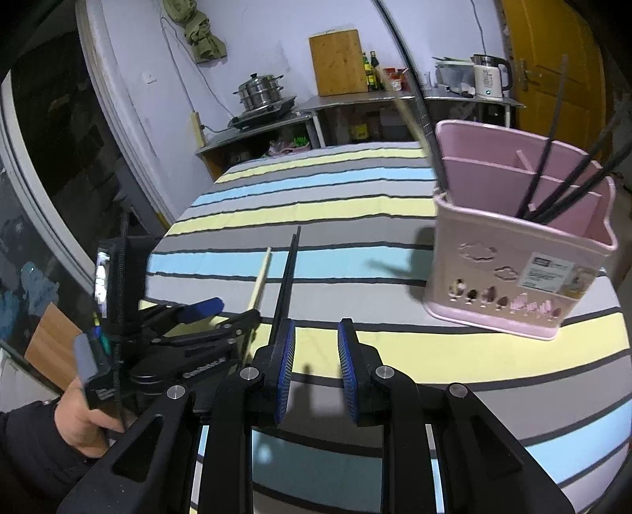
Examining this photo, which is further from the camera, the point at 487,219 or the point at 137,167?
the point at 137,167

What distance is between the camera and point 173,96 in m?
0.973

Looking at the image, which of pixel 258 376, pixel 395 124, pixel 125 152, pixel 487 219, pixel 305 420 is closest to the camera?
pixel 258 376

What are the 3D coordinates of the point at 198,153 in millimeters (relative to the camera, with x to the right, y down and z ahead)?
(-697, -672, 1241)

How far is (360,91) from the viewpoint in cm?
116.5

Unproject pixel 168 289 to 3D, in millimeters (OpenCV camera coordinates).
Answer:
(-221, 37, 321)

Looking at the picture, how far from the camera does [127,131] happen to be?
839 mm

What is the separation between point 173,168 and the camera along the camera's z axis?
44.30 inches

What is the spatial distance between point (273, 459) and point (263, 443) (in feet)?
0.052

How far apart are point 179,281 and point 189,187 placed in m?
1.180

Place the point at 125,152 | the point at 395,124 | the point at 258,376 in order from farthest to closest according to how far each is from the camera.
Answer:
the point at 395,124
the point at 125,152
the point at 258,376

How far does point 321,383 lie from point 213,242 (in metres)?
0.288

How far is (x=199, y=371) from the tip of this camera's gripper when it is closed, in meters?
0.087

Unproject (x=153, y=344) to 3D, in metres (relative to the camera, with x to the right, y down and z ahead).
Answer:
(-0.118, 0.058, 0.143)

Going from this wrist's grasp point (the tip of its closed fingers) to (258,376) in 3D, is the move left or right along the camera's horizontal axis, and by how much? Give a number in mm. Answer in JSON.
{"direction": "left", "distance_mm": 20}

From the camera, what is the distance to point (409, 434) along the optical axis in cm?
5.1

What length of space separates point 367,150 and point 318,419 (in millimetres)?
504

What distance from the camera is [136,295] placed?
12.0cm

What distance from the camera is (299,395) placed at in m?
0.175

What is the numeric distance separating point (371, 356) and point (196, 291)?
27.7 cm

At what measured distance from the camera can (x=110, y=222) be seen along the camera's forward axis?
2.388m

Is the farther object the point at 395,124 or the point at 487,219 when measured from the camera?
the point at 395,124

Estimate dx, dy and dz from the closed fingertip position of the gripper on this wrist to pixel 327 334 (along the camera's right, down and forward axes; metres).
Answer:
(0.010, 0.025, 0.080)

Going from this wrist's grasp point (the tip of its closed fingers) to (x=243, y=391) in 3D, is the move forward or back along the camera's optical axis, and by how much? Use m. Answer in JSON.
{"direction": "back", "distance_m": 0.062}

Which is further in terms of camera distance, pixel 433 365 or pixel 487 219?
pixel 433 365

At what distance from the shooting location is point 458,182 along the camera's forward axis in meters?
0.144

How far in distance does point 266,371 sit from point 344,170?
0.417 metres
